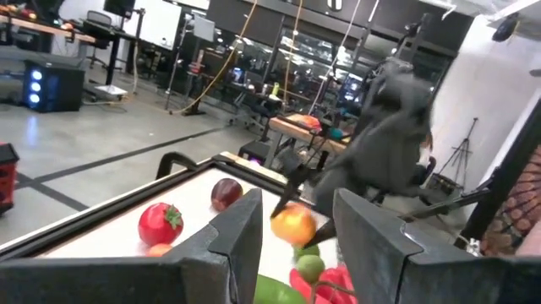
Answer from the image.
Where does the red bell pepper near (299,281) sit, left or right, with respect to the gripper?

The answer is right.

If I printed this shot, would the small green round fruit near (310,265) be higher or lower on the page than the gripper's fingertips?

The small green round fruit near (310,265) is lower in the shot.

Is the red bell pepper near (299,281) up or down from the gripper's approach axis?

In the gripper frame, pointing straight at the red bell pepper near (299,281) requires the gripper to move down.

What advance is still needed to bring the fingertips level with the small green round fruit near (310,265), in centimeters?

About 28.6 cm along the axis.

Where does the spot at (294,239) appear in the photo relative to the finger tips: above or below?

The spot at (294,239) appears below the finger tips in the photo.

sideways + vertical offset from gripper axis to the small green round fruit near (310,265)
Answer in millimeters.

Move 54 mm to the right and 290 mm down.

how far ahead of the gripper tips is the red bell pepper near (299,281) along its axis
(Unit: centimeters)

About 25.5 cm along the axis.

